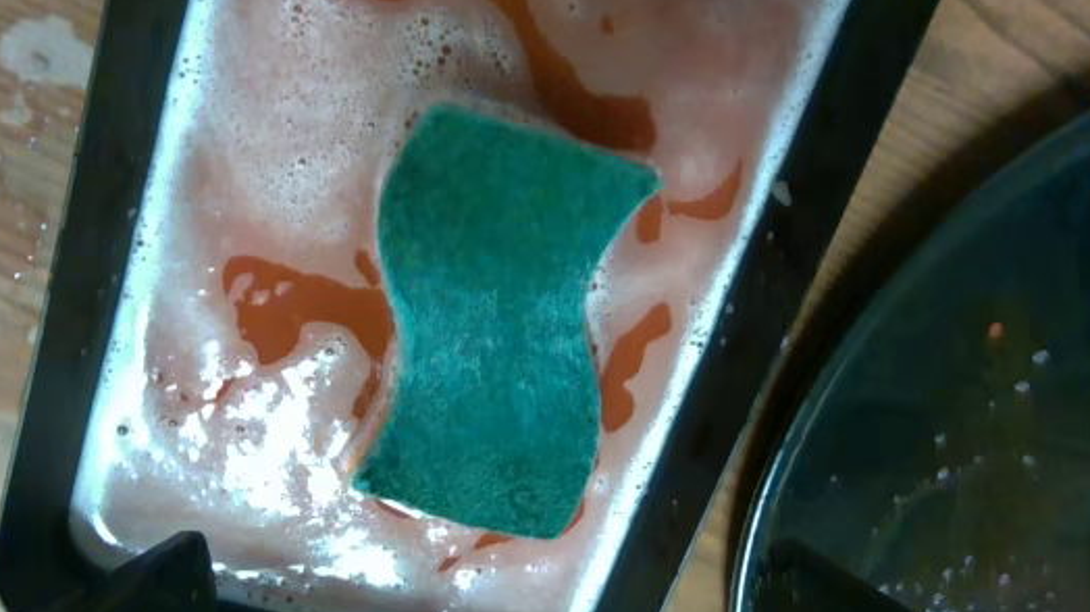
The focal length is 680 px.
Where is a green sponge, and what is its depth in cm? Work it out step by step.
Position in the image: (491, 332)
Opposite edges: (444, 516), (535, 127)
Size in pixels = √((535 − 444)² + (516 − 127)²) = 400 px
Actual size ≈ 10.9 cm
Depth = focal length × actual size / size in pixels = 680 × 10.9 / 400 = 18.5 cm
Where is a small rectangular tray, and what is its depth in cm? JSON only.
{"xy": [61, 479], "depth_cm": 20.2}
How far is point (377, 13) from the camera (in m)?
0.188
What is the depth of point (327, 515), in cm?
22.2
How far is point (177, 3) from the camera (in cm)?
18.0
